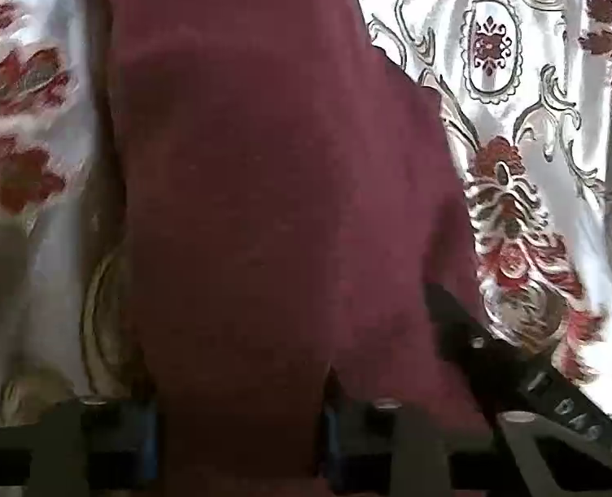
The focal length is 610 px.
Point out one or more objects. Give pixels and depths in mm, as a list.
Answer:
- maroon garment (235, 128): 153 mm

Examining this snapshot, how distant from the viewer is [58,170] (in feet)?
0.585

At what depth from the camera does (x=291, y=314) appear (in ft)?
0.470

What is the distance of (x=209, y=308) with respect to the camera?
145mm

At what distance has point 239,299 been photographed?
0.473 ft

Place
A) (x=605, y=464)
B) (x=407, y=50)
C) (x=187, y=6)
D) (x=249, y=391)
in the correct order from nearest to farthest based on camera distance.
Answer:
(x=605, y=464), (x=249, y=391), (x=187, y=6), (x=407, y=50)

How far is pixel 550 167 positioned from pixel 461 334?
23.3 cm

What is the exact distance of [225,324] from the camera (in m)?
0.144

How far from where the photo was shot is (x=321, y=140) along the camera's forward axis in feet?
0.511

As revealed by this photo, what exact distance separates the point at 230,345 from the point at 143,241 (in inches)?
1.38

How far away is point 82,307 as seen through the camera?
0.180 m

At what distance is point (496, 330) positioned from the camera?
0.363 meters

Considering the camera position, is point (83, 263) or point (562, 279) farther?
point (562, 279)

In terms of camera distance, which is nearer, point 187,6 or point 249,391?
point 249,391

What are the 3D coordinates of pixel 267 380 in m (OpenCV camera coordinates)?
(-0.009, 0.031, 0.140)

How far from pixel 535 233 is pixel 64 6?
0.995 feet

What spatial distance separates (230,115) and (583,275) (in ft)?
1.072

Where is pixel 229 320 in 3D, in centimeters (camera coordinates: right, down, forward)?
(-1.8, 1.7, 14.4)
